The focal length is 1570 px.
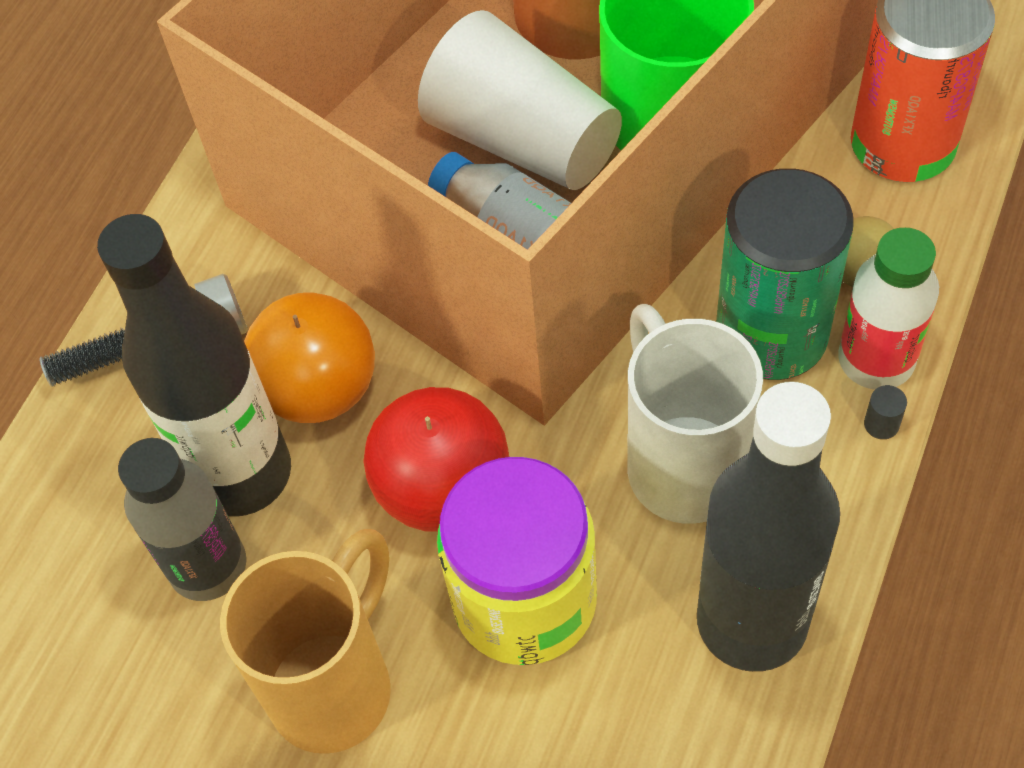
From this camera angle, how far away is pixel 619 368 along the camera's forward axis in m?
0.922

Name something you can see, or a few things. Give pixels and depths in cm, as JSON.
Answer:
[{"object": "cap", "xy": [885, 412], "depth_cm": 86.7}, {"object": "jar", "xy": [519, 560], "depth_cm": 75.6}]

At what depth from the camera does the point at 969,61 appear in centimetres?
87.9

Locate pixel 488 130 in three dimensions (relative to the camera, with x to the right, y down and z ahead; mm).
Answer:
(-14, -153, 949)

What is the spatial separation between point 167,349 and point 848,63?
1.592ft

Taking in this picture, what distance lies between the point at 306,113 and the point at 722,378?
0.262m

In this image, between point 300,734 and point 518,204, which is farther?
point 518,204

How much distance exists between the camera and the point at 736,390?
0.845m

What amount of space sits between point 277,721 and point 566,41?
481 mm

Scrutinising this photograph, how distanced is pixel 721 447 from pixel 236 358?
0.248m

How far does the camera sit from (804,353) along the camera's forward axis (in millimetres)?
887

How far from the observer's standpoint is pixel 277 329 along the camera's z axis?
870 mm

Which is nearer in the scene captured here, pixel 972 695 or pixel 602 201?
pixel 602 201

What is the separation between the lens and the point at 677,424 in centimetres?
89.7

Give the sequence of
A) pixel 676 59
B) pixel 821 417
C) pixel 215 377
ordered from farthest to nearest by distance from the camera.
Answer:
pixel 676 59, pixel 215 377, pixel 821 417

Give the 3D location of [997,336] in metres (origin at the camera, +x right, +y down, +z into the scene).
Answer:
(0.566, -0.055, 1.830)

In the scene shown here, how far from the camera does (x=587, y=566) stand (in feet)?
2.536

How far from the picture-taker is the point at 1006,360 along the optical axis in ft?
5.950
